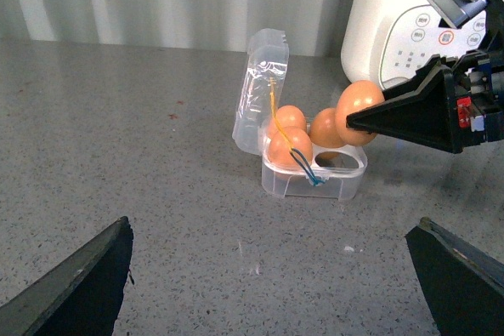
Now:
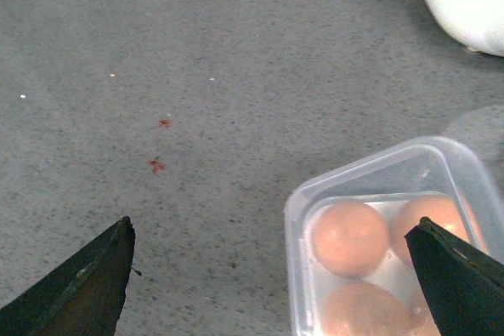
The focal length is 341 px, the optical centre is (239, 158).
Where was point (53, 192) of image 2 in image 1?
[102, 119]
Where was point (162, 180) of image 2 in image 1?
[176, 122]
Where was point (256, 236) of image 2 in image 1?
[232, 145]
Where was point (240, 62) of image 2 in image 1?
[232, 86]
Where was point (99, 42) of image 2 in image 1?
[139, 69]
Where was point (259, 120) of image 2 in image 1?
hidden
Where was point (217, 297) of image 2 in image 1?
[205, 163]
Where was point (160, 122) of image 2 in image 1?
[177, 102]
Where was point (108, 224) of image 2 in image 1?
[138, 133]
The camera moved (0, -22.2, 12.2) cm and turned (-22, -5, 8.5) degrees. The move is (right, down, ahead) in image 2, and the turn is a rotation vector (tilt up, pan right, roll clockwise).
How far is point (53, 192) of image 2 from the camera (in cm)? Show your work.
In image 1: (102, 119)
Lens distortion: small
With the camera's turn undone = (102, 119) rotated by (22, 5, -8.5) degrees = (107, -1)
Parallax in y = -1 − 192 = -193 px
Pixels from centre = -1 − 158 = -159 px
Depth = (focal length × move down − pixels from centre × move ahead) / parallax = (341 × (-22.2) − (-159) × 12.2) / (-193) = (-7570.2 − (-1939.8)) / (-193) = -5630.4 / (-193) = 29.2 cm
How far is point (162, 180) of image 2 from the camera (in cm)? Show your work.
In image 1: (176, 122)
Lens distortion: small
With the camera's turn undone = (176, 122) rotated by (22, 5, -8.5) degrees = (185, -12)
Parallax in y = -12 − 180 = -192 px
Pixels from centre = -12 − 158 = -170 px
Depth = (focal length × move down − pixels from centre × move ahead) / parallax = (341 × (-22.2) − (-170) × 12.2) / (-192) = (-7570.2 − (-2074)) / (-192) = -5496.2 / (-192) = 28.6 cm
